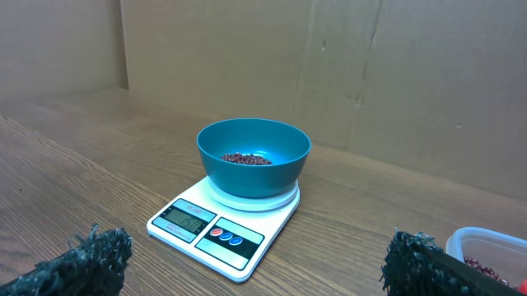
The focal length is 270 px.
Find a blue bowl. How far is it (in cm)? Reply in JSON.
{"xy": [266, 138], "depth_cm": 47.3}
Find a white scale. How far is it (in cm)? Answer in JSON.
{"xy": [220, 226], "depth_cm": 34.2}
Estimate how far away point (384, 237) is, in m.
0.373
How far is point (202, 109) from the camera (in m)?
0.823
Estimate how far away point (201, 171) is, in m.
0.501
